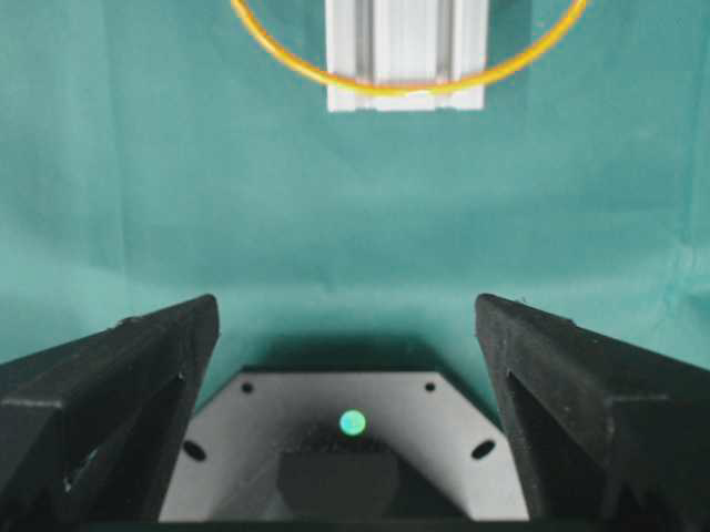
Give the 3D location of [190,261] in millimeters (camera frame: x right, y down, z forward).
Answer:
(-80, -8, 359)

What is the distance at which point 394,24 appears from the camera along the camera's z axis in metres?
0.286

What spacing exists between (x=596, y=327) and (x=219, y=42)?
0.233 m

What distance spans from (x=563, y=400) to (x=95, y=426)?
0.213 feet

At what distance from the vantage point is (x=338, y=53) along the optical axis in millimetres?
290

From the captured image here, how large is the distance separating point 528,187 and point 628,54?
0.240 ft

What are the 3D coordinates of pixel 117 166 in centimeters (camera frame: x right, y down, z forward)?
(-10.9, -5.2, 33.7)

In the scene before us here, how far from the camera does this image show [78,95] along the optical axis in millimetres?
321

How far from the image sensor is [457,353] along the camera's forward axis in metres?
0.383

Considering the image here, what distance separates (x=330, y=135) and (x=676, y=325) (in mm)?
204

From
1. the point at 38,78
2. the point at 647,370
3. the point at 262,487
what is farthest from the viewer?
the point at 262,487

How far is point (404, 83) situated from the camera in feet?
0.976

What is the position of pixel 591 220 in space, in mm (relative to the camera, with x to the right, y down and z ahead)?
(118, -28, 353)

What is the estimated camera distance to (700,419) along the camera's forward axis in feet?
0.262

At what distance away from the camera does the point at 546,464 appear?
0.408 feet

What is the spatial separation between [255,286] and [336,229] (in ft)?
0.167

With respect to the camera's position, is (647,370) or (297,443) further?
(297,443)

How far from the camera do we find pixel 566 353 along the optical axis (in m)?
0.105

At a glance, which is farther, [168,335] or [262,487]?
[262,487]

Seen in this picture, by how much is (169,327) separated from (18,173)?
0.826 ft

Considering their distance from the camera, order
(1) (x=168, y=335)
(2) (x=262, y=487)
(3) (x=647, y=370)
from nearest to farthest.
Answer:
(3) (x=647, y=370) < (1) (x=168, y=335) < (2) (x=262, y=487)

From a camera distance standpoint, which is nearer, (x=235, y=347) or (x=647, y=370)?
(x=647, y=370)

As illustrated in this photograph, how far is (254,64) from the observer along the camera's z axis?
32.0cm
